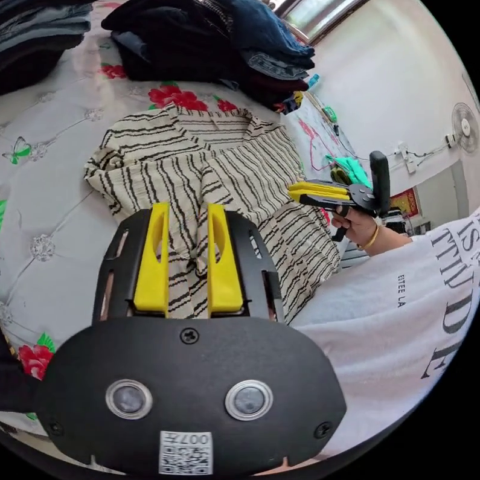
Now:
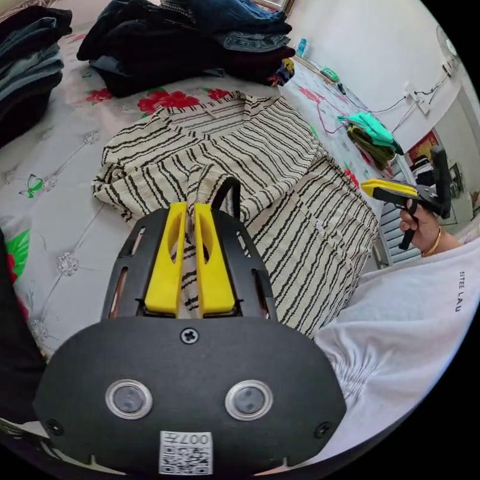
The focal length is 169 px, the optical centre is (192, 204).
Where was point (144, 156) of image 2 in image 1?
[144, 150]
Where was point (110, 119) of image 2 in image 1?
[116, 99]
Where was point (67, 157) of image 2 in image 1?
[63, 128]
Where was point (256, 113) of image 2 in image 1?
[256, 135]
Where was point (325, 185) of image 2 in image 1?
[301, 216]
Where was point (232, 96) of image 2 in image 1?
[239, 113]
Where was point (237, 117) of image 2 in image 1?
[238, 134]
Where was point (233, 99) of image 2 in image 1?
[238, 116]
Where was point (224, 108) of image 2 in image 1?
[229, 122]
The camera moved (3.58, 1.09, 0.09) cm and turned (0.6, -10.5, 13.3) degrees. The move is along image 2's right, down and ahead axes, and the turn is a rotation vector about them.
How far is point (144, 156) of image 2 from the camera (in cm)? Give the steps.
Match in image 1: (144, 150)
Lens distortion: small
Corrected for the turn = (144, 150) rotated by (-0.6, 10.5, -13.3) degrees = (166, 162)
Shift in x = 166 − 144 = 22 px
Pixels from centre = 166 − 192 = -26 px
Depth = (focal length × move right − pixels from centre × move ahead) ÷ shift = (169 × 3.58 − (-26) × 0.09) ÷ 22 = (605.02 − (-2.34)) ÷ 22 = 607.36 ÷ 22 = 27.6 cm
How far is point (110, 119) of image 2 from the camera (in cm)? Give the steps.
Match in image 1: (116, 99)
Lens distortion: too large to triangulate
Estimated depth ≈ 32.5 cm
